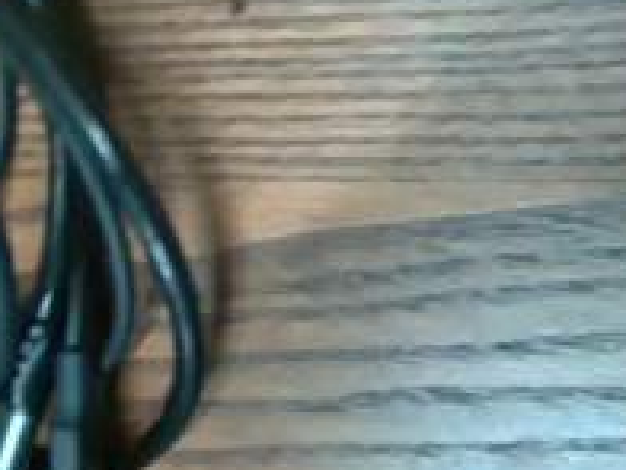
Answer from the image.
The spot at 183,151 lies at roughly 154 millimeters from the camera.
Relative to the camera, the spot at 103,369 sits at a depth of 170 millimeters.
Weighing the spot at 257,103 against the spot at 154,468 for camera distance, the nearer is the spot at 257,103.
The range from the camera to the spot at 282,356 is 161 millimeters.
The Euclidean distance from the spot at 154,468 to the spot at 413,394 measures 50 millimeters.
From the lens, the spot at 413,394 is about 156 millimeters away.
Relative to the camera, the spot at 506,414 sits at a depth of 152 millimeters.
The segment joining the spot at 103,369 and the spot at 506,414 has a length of 65 millimeters.
